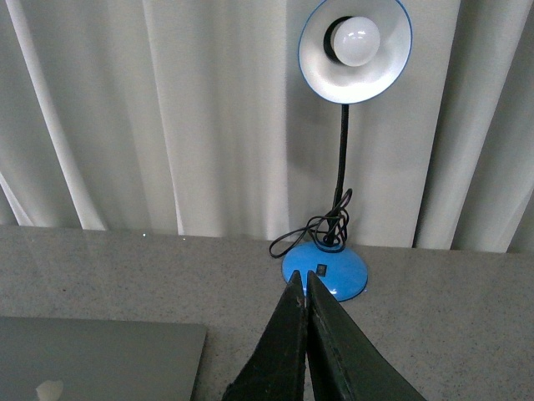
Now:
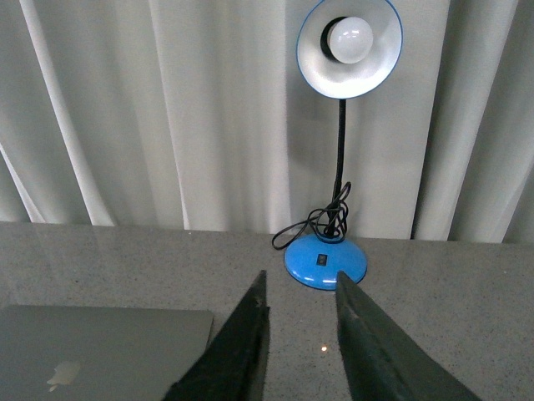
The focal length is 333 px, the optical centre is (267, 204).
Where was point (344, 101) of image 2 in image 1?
[347, 106]
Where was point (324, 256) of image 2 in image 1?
[324, 267]
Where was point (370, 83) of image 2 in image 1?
[376, 87]
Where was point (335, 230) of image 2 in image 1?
[334, 238]
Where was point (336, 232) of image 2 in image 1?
[336, 240]
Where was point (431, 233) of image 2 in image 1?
[434, 242]
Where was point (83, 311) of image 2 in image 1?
[70, 323]
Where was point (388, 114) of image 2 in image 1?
[392, 119]
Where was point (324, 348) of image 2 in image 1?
hidden
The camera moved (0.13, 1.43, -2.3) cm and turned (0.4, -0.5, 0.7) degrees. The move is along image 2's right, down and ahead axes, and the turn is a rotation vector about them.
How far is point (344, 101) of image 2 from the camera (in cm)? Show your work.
Same point in image 1: (347, 106)
Lens distortion: small
Without the rotation = (347, 106) rotated by (-0.4, 0.5, -0.7) degrees = (349, 107)
Parallax in y = 107 - 101 = 6 px, too small to triangulate
Estimated depth ≈ 46.0 cm
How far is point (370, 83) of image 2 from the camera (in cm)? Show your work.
Same point in image 1: (376, 87)
Lens distortion: small
Without the rotation = (376, 87) rotated by (-0.4, 0.5, -0.7) degrees = (378, 88)
Parallax in x = 378 - 370 = 8 px, too small to triangulate
Estimated depth ≈ 37.4 cm
